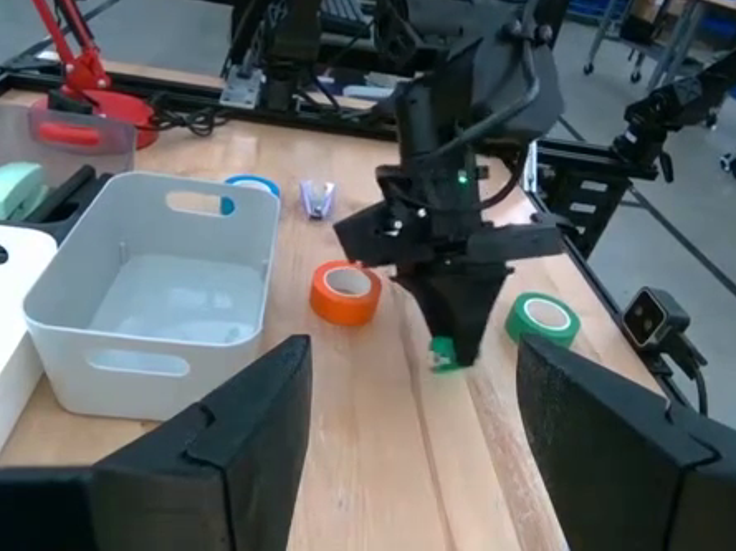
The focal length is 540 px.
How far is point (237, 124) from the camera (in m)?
0.765
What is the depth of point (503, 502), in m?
0.345
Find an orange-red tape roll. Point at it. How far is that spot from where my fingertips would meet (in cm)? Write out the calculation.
Where the fingertips would meet: at (411, 352), depth ≈ 11.0 cm
Orange-red tape roll: at (348, 287), depth ≈ 48.0 cm
Forward = object depth - fingertip depth = 48.0 - 11.0 = 37.0 cm
Right of the fingertips ≈ -2.2 cm
Down from the fingertips ≈ 0.6 cm
Total distance = √(forward² + right² + down²) = √(37.0² + (-2.2)² + 0.6²) = 37.1 cm
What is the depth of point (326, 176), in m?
0.684
